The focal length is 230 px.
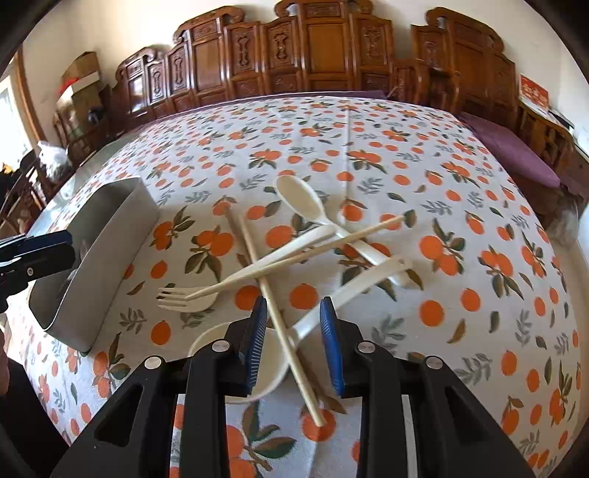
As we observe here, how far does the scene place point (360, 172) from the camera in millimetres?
251

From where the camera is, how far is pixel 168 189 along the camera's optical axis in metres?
0.283

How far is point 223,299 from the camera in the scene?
0.544 feet

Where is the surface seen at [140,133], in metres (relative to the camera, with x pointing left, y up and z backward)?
(0.561, 0.421, -0.610)

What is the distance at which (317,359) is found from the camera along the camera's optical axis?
0.130m

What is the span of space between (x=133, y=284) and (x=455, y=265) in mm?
299

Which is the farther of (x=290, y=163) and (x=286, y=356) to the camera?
(x=290, y=163)

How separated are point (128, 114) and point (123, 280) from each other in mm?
1935

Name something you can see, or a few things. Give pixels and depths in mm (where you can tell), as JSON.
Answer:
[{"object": "purple bench", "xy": [515, 158]}, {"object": "cream fork", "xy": [184, 298], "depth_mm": 167}, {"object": "cream spoon", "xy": [298, 199], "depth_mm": 211}, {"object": "orange-print tablecloth", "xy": [460, 206], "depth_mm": 200}, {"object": "soup spoon", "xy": [353, 287], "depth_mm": 135}]

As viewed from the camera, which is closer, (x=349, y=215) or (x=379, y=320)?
(x=379, y=320)

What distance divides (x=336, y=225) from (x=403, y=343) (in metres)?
0.111

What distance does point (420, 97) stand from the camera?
1.590 ft

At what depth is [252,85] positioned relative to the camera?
3.342 ft

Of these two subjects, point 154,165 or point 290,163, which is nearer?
point 290,163

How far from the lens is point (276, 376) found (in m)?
0.113

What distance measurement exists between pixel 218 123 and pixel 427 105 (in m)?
0.600

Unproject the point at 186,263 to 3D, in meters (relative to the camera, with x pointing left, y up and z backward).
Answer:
(0.098, -0.014, -0.192)

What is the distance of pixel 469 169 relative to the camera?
0.246 m
